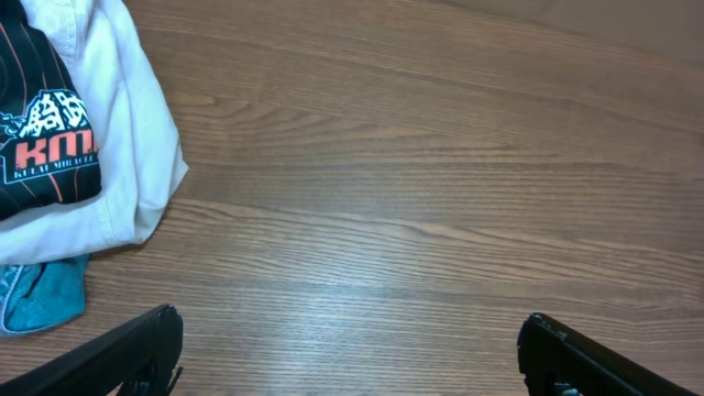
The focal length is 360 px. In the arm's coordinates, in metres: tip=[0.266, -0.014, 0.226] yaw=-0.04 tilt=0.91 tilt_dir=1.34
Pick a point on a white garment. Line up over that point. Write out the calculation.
White garment: pixel (55, 231)
Where the gripper would land: (284, 351)
Error right in the image ≈ -0.173 m
Error up in the image ≈ 0.074 m
Image right, in the arm's axes = (cos(yaw), sin(yaw)) = (cos(-0.04), sin(-0.04)) = (0.999, -0.040)
Image up, in the arm's axes = (-sin(yaw), cos(yaw)) = (0.040, 0.999)
Move = error right * image right + error up * image up = -0.173 * (0.999, -0.040) + 0.074 * (0.040, 0.999) = (-0.170, 0.081) m
Target = tip + move = (0.266, -0.014) + (-0.170, 0.081) = (0.096, 0.067) m
Distance to move = sqrt((-0.170)^2 + 0.081^2) = 0.188 m
Lined up before moving (within 0.02 m)? 0.188 >= 0.02, so no
